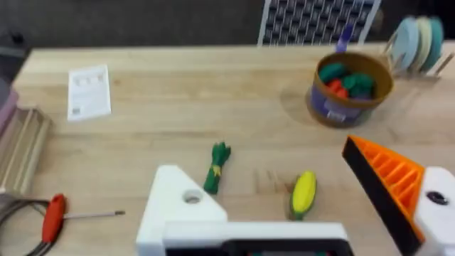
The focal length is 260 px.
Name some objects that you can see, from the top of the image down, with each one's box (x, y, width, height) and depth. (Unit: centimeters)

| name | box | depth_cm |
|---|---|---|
| laptop keyboard | [262, 0, 111, 46] | 165.9 |
| pastel plate | [391, 17, 28, 53] | 57.9 |
| pastel plate | [410, 17, 22, 55] | 55.4 |
| brown and purple bucket | [307, 52, 86, 75] | 49.8 |
| green toy vegetable | [318, 63, 30, 20] | 51.7 |
| white paper sheet | [68, 65, 43, 56] | 60.7 |
| green toy vegetable | [342, 73, 33, 24] | 51.9 |
| red toy vegetable | [327, 79, 21, 19] | 51.9 |
| beige plastic rack | [0, 107, 51, 94] | 48.2 |
| green toy vegetable | [203, 142, 27, 52] | 48.8 |

